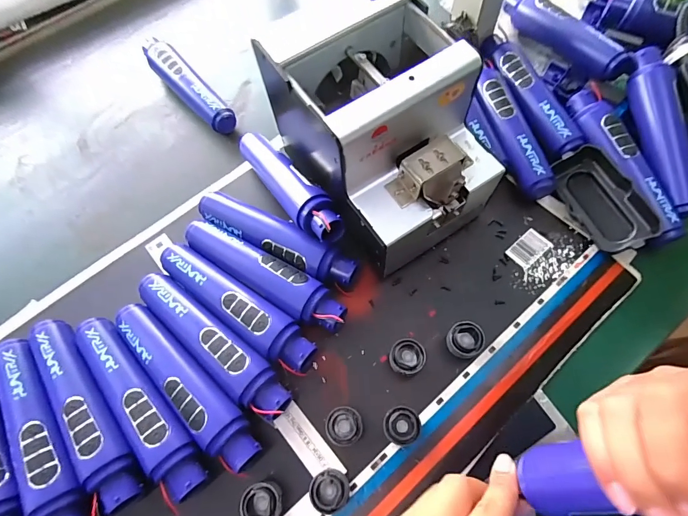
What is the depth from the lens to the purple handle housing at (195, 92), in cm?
46.3
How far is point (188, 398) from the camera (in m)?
0.30
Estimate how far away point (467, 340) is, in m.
0.31
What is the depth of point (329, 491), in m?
0.28
